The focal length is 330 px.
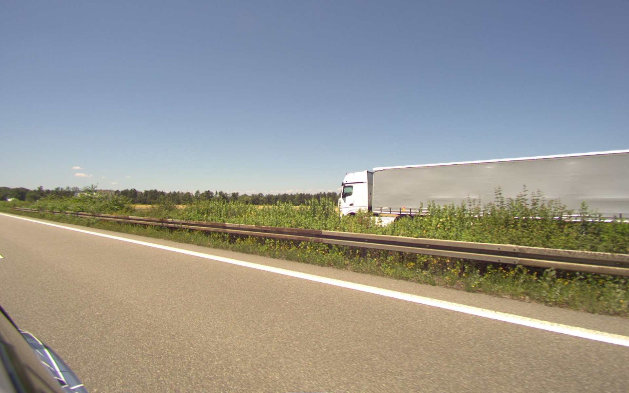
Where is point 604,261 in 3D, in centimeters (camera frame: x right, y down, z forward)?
(411, 89, 456)

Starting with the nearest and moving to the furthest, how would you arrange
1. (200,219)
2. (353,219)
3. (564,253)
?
1. (564,253)
2. (353,219)
3. (200,219)

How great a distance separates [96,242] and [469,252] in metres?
12.2

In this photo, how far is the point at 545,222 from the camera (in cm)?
597

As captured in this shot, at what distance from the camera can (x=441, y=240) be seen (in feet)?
21.3

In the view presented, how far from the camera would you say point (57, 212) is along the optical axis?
25625 millimetres

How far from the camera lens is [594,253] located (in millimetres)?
4549

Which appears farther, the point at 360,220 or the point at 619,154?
the point at 619,154

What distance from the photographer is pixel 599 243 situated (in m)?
4.92

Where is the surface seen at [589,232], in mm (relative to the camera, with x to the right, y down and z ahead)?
(4680, 603, 5458)

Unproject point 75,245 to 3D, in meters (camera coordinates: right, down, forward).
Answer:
(-7.82, 1.62, 10.93)

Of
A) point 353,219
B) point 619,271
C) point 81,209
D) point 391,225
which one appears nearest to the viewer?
point 619,271

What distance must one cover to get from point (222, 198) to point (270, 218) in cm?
433

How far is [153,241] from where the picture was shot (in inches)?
464

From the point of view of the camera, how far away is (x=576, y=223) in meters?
5.79

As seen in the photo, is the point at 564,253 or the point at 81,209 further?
the point at 81,209

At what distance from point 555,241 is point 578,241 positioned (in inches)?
11.4

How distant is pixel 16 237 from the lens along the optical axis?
45.3ft

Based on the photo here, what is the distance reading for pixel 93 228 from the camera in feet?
58.3

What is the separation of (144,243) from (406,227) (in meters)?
8.88

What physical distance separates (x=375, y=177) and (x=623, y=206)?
38.3 ft

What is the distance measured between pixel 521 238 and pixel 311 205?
5.30 m

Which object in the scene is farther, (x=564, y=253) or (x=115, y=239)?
(x=115, y=239)
